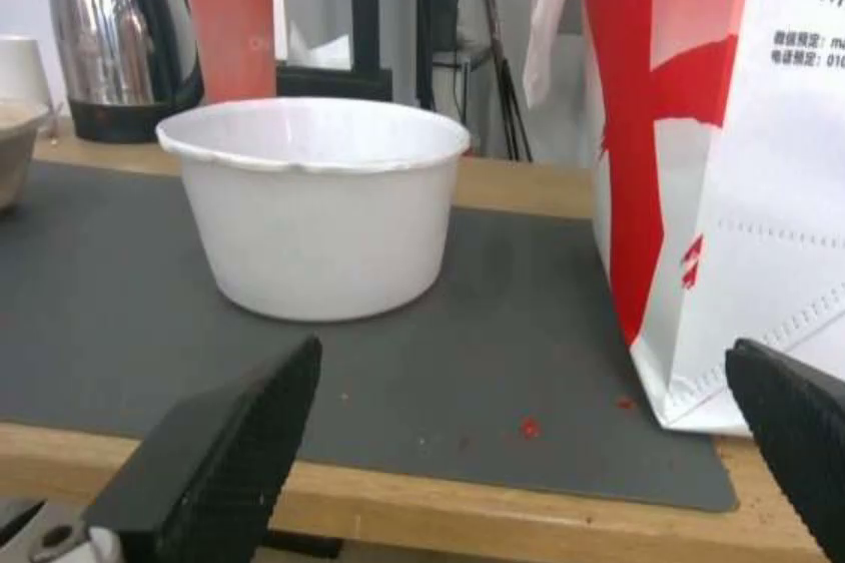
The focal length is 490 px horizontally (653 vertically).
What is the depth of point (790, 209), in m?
0.24
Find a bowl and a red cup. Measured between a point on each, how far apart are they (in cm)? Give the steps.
Bowl: at (321, 195), depth ≈ 30.4 cm
Red cup: at (231, 25), depth ≈ 45.5 cm
Offset across the image ≈ 20.8 cm
Depth offset = 45.5 - 30.4 = 15.1 cm
Distance = √(offset across the image² + depth offset²) = √(20.8² + 15.1²) = 25.7 cm
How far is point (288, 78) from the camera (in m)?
0.71
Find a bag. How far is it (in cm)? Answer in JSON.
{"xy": [776, 133], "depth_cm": 23.0}
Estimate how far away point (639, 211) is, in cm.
28.8
